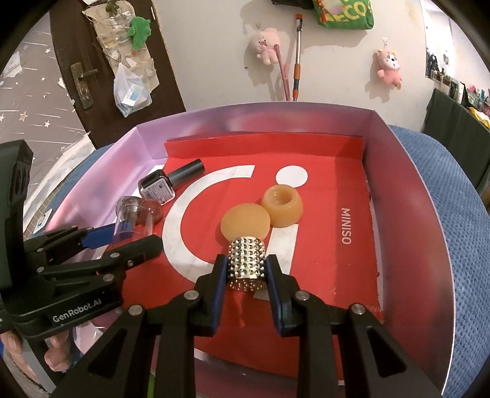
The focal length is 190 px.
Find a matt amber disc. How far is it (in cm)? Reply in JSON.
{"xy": [245, 221], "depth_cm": 14.2}
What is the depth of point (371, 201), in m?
0.144
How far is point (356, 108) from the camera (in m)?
0.141
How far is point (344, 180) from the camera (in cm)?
16.5
